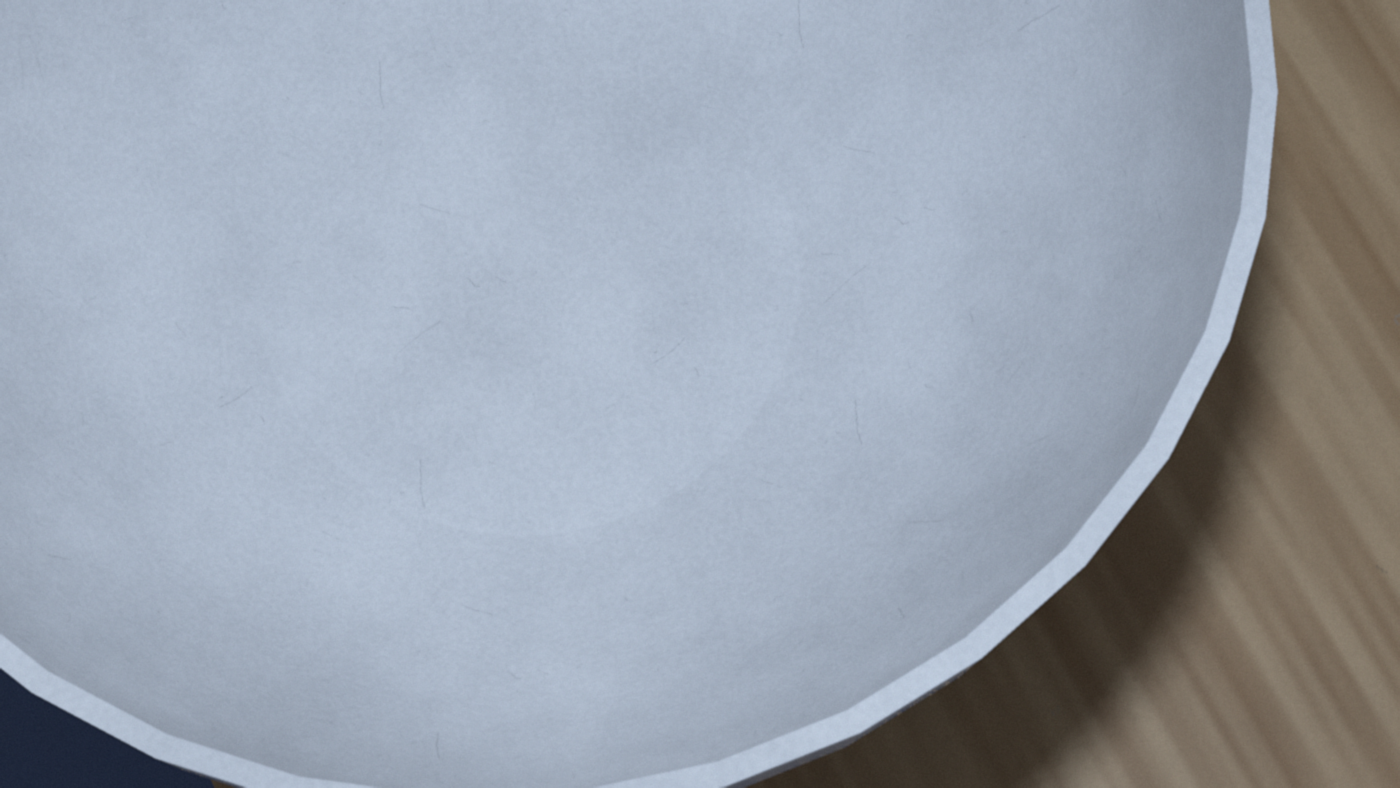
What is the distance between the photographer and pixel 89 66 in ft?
1.647

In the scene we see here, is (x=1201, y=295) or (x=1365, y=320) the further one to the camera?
(x=1365, y=320)

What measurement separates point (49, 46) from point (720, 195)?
0.311 ft

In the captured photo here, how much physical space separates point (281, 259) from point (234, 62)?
0.030 m

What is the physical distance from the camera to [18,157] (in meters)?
0.492

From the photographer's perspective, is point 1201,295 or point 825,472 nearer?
point 1201,295

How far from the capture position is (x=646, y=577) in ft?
1.606

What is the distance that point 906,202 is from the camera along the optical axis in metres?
0.505

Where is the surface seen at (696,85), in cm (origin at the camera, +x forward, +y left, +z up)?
(51.7, 0.1, 4.4)

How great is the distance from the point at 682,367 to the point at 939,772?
6.6 cm

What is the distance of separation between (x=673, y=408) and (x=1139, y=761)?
79 mm

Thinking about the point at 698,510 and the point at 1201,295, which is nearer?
the point at 1201,295

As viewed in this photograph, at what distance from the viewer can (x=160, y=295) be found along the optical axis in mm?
503

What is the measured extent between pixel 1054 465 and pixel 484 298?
0.091 meters

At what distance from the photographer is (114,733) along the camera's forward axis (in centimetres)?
41.2

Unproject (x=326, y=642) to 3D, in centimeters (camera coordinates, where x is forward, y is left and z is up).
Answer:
(47.7, 4.9, -3.3)

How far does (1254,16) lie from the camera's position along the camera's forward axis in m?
0.440

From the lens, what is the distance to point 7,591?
1.460 feet

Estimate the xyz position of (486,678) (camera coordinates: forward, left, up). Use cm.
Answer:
(47.6, 2.8, -3.7)

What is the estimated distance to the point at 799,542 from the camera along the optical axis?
1.596 ft

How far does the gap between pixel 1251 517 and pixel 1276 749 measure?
3.3cm
